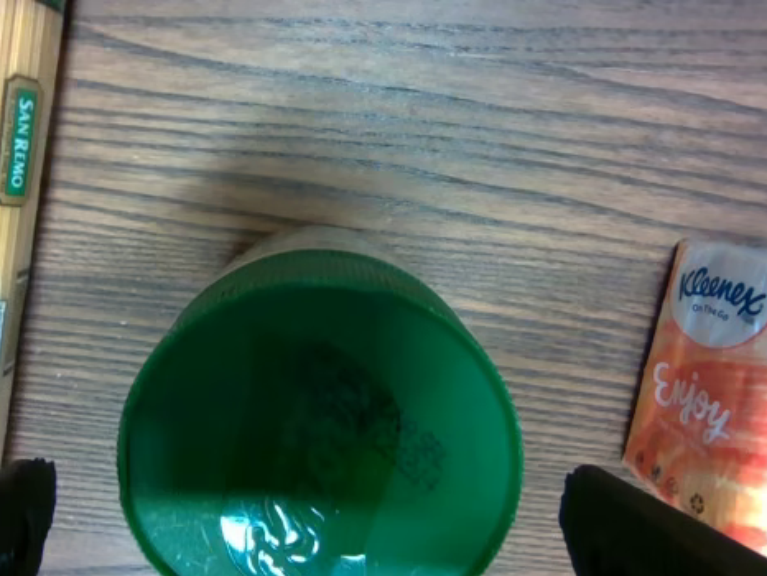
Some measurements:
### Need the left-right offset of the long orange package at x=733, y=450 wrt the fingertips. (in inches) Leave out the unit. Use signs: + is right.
4.0

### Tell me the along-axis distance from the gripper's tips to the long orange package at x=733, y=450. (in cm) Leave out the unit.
2.9

